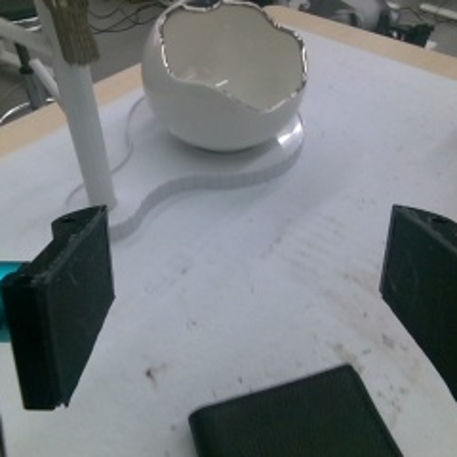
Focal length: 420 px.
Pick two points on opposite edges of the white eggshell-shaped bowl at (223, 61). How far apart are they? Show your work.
True span ≈ 13.1 cm
Edges: (143, 76), (305, 76)
Span in the image = 305 - 143 = 162 px
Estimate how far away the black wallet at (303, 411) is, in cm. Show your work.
True span ≈ 9.2 cm
Edges: (195, 411), (377, 411)
Span in the image = 377 - 195 = 182 px
Distance = focal length · true span / span in the image = 420 · 9.2 / 182 = 21.2 cm
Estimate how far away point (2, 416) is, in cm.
21.7
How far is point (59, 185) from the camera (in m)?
0.343
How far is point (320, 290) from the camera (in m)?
0.278
